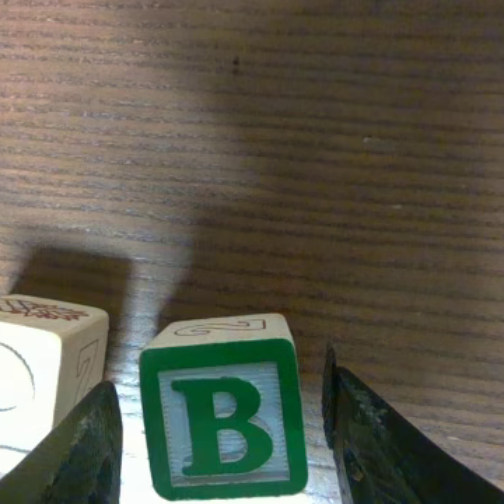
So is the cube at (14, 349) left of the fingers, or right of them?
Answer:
left
